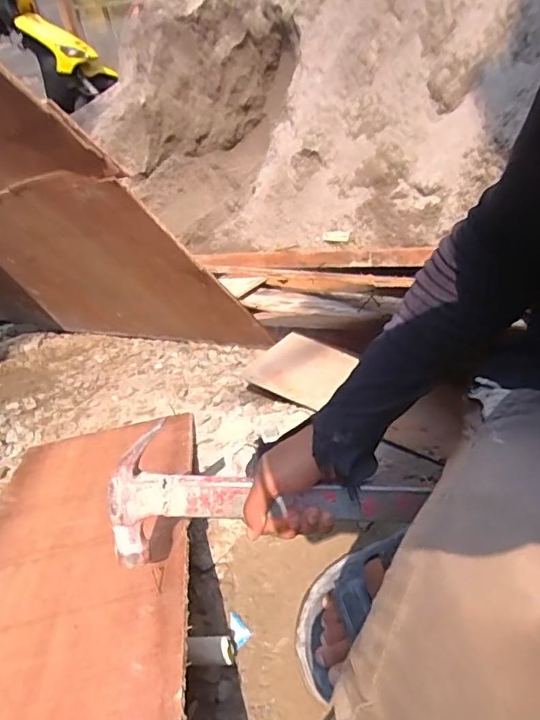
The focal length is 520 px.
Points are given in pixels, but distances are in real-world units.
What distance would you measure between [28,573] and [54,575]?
3.3 cm

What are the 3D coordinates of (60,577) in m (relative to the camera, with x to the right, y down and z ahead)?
(-0.210, 0.218, 0.521)

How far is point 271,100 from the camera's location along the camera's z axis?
2501mm

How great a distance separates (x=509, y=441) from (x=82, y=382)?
105.1 cm

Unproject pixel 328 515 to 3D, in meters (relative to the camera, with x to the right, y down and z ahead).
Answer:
(0.050, 0.135, 0.448)

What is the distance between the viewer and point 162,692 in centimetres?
38.0

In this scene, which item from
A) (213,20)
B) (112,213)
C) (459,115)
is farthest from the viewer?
(213,20)

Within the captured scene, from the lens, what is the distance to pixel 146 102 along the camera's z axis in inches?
99.61

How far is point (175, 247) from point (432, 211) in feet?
3.604

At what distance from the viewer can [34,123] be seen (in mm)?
703

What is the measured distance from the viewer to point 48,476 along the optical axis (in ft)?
2.384

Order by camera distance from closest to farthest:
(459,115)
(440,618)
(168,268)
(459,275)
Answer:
1. (440,618)
2. (459,275)
3. (168,268)
4. (459,115)

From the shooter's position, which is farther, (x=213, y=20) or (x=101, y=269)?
(x=213, y=20)

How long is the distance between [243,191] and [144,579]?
6.651ft

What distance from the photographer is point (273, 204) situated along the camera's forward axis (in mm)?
1964

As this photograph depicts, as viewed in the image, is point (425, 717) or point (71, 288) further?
point (71, 288)

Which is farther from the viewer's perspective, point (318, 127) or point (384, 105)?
point (318, 127)

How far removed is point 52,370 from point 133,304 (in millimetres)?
318

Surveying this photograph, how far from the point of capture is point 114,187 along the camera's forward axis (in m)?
0.770

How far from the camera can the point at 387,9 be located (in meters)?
2.033

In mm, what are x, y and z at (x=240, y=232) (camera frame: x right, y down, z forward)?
(-115, -495, 2020)

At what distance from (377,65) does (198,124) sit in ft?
3.424

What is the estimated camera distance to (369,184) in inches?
72.37
